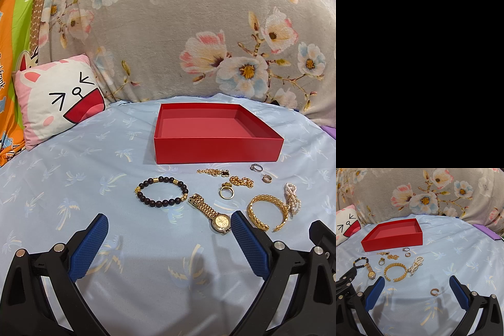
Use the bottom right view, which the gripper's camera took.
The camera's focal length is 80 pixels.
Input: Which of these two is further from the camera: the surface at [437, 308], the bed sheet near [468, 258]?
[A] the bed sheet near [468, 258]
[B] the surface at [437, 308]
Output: A
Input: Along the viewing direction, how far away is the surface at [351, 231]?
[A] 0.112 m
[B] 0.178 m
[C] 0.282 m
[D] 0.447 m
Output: D
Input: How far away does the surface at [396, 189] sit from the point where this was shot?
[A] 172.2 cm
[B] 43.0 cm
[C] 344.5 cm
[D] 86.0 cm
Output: B
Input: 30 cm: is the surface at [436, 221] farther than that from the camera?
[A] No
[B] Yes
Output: B
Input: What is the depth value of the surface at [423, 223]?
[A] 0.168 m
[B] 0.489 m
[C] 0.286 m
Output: B
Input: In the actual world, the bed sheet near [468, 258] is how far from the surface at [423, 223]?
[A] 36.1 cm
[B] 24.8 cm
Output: A
